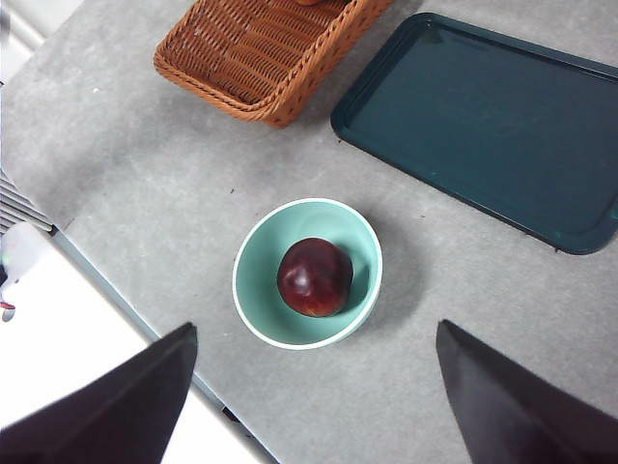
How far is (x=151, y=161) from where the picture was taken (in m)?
0.509

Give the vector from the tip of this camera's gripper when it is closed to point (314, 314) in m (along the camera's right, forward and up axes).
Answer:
(-0.003, 0.211, -0.035)

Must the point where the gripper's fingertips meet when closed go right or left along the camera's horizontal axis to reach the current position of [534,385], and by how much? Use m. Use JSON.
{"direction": "right", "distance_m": 0.041}

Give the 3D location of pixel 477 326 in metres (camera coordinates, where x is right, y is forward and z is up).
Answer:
(0.120, 0.326, -0.071)

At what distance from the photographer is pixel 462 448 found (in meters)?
0.298

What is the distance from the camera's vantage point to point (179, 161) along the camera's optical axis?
0.494 metres

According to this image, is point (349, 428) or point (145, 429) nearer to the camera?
point (145, 429)

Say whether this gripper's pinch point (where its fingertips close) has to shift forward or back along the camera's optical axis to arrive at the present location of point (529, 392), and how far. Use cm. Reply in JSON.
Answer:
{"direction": "back", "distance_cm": 4.1}

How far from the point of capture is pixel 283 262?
33.9cm

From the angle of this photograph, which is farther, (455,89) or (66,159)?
(66,159)

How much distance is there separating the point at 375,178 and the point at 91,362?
0.325 meters

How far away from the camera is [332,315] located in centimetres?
35.3

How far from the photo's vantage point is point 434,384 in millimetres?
320

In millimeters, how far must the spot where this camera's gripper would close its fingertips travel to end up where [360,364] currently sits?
235

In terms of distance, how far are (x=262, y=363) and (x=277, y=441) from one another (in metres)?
0.061

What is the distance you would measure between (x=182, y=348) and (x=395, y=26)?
453 millimetres

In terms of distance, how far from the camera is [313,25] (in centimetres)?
49.9

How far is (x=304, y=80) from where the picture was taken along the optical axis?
0.427 metres

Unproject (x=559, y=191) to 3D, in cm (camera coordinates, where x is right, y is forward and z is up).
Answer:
(18.9, 34.1, 3.0)

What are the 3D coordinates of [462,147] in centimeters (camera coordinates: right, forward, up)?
(12.8, 38.4, 7.3)

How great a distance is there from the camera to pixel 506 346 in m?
0.314

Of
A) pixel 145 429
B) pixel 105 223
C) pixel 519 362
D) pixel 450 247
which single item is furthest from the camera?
pixel 105 223

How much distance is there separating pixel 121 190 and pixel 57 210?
0.091 meters

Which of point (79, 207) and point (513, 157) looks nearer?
point (513, 157)

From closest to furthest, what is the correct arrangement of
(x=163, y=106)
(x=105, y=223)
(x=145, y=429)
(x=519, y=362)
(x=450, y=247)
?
(x=145, y=429) → (x=519, y=362) → (x=450, y=247) → (x=105, y=223) → (x=163, y=106)

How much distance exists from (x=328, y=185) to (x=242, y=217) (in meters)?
0.093

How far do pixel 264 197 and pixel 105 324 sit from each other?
20.2cm
